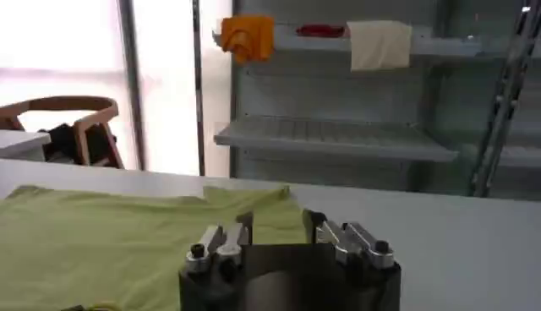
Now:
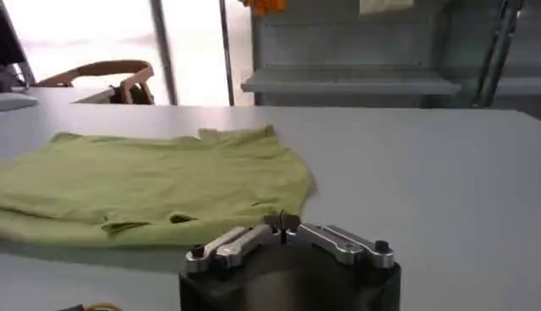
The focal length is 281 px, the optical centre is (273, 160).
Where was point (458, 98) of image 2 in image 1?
[454, 165]
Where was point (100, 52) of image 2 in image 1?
[60, 86]
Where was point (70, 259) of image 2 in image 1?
out of view
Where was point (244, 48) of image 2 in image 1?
[222, 94]
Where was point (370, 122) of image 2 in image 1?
[383, 217]
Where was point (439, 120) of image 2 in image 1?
[472, 218]
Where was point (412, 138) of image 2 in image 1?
[451, 254]
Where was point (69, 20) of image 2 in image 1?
[29, 49]
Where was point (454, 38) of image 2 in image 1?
[444, 101]
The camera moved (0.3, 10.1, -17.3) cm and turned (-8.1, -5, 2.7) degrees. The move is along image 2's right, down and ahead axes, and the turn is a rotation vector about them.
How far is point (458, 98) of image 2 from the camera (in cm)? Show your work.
In image 1: (454, 165)
Lens distortion: small
Without the rotation = (454, 165) rotated by (8.1, 5, -2.7) degrees = (492, 114)
Parallax in x = 492 - 458 = 34 px
Pixels from centre = 492 - 273 = 219 px
Depth = (focal length * move right - pixels from centre * move ahead) / parallax = (281 * 0.3 - 219 * (-17.3)) / 34 = (84.3 - (-3788.7)) / 34 = 3873 / 34 = 113.9 cm
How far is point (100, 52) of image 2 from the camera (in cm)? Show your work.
In image 1: (60, 86)
Lens distortion: small
Without the rotation = (60, 86) rotated by (8.1, 5, -2.7) degrees = (84, 57)
Parallax in x = 84 - 100 = -16 px
Pixels from centre = 84 - 273 = -189 px
Depth = (focal length * move right - pixels from centre * move ahead) / parallax = (281 * 0.3 - (-189) * (-17.3)) / (-16) = (84.3 - 3269.7) / (-16) = -3185.4 / (-16) = 199.1 cm
